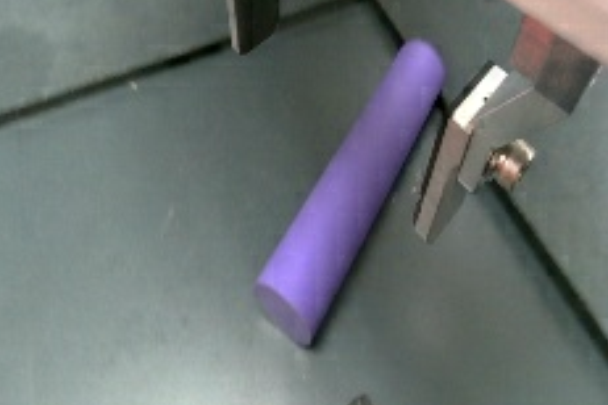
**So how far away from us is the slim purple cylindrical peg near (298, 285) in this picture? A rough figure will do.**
Approx. 0.18 meters

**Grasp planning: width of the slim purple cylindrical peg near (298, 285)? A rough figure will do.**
Approx. 0.03 meters

